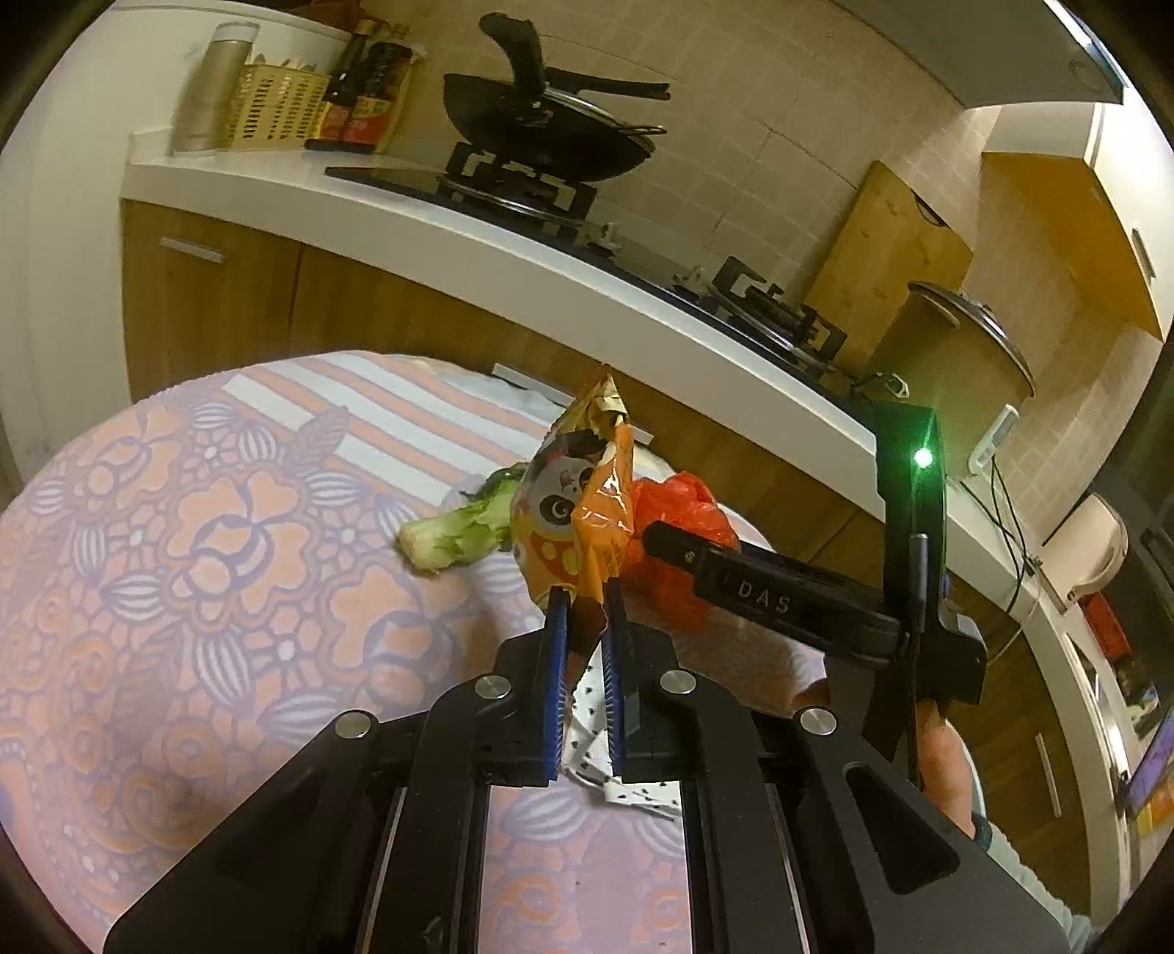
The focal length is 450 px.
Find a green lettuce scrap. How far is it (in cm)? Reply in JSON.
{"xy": [454, 533], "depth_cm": 20.4}
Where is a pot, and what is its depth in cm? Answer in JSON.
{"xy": [961, 353], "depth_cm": 44.0}
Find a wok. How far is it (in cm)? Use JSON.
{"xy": [541, 130], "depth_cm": 39.3}
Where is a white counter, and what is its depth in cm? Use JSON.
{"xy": [440, 221], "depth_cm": 29.7}
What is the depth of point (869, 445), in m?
0.363
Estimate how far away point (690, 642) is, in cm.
24.6
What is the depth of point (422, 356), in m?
0.362
